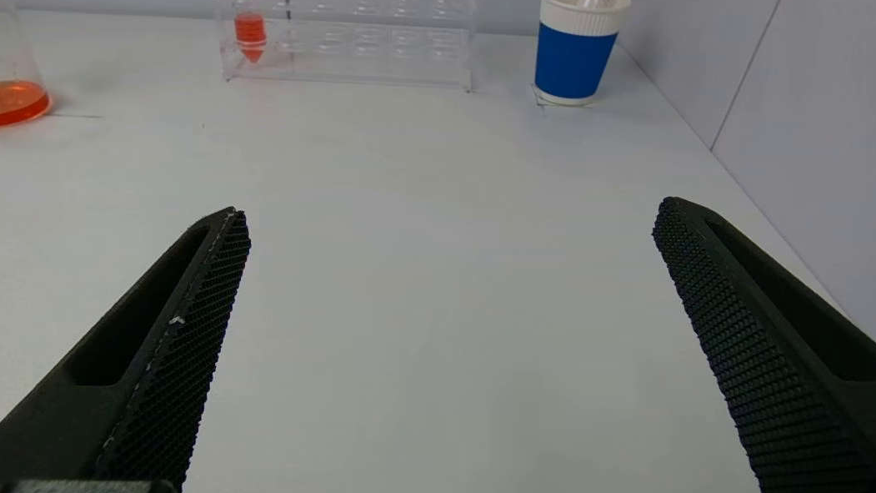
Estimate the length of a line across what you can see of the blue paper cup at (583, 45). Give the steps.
Physical size: about 6.3 cm
Opposite edges: (538, 42), (612, 47)
Size in pixels = sqrt((612 - 538)^2 + (47 - 42)^2) = 74 px
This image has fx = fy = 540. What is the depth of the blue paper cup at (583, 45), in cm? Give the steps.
Depth = focal length * physical size / size in pixels = 540 * 6.3 / 74 = 46.0 cm
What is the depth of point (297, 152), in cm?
41.5
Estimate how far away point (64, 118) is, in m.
0.440
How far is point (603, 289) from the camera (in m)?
0.313
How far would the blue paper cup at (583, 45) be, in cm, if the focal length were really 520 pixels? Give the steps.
Depth = focal length * physical size / size in pixels = 520 * 6.3 / 74 = 44.3 cm
